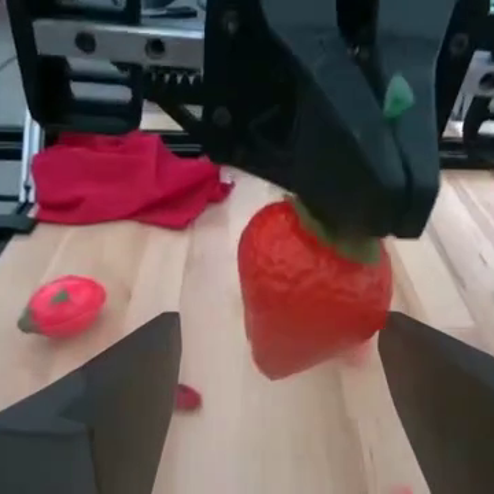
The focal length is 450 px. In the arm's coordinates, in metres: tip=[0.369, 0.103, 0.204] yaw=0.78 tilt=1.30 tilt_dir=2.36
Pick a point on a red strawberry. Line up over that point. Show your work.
Red strawberry: pixel (313, 286)
Where the gripper would land: (287, 325)
Error right in the picture ≈ 0.004 m
Error up in the picture ≈ -0.006 m (as if seen from straight overhead; perspective puts the point's pixel above the landing spot)
Picture right, in the arm's axes = (cos(yaw), sin(yaw)) = (cos(0.78), sin(0.78)) = (0.711, 0.703)
Picture up, in the arm's axes = (-sin(yaw), cos(yaw)) = (-0.703, 0.711)
Move = error right × picture right + error up × picture up = 0.004 × (0.711, 0.703) + (-0.006) × (-0.703, 0.711) = (0.007, -0.001) m
Goal = tip + move = (0.369, 0.103) + (0.007, -0.001) = (0.376, 0.102) m
Length of the move = √(0.007² + (-0.001)²) = 0.007 m
Lined up before moving (within 0.02 m)? 0.007 < 0.02, so yes
